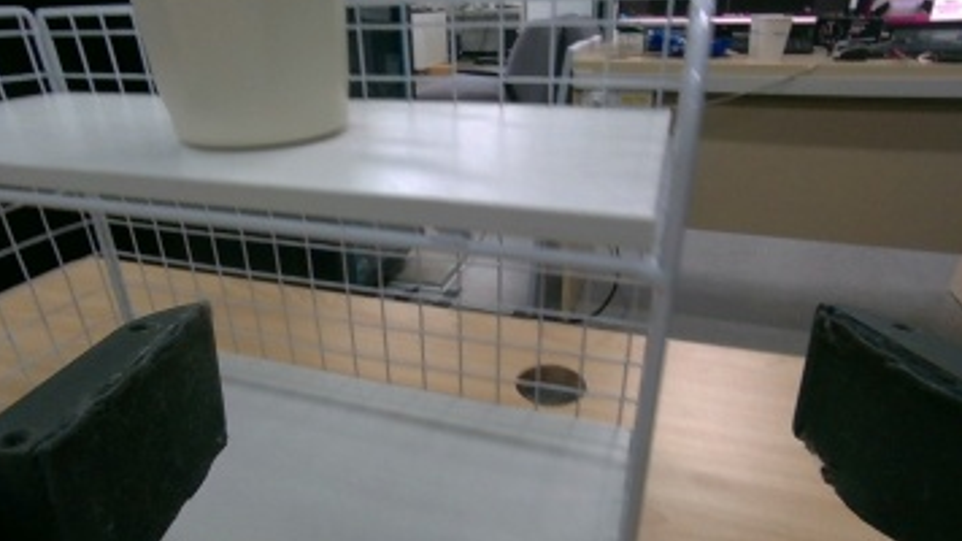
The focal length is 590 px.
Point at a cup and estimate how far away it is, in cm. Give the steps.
Location: (239, 20)
Edges: (147, 54), (344, 54)
Span in the image = 344 - 147 = 197 px
Real span ≈ 6.9 cm
Distance from the camera = focal length · real span / span in the image = 590 · 6.9 / 197 = 20.7 cm
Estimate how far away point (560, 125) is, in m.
0.25
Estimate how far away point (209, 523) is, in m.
0.30
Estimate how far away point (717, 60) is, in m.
1.39
